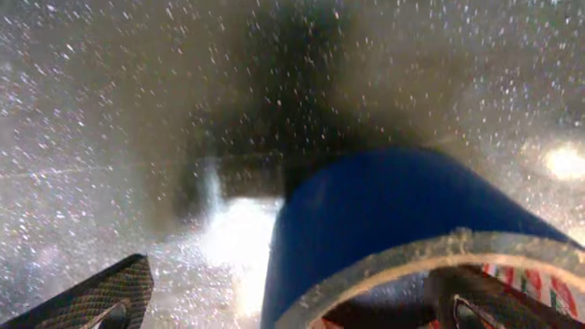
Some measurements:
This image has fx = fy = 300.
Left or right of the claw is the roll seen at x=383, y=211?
Right for the roll seen at x=383, y=211.
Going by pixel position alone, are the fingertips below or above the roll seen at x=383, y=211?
The fingertips appear below the roll seen at x=383, y=211 in the image.
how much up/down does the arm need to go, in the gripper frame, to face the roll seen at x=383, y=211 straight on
3.4 cm up.
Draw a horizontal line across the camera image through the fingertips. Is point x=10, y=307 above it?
No.
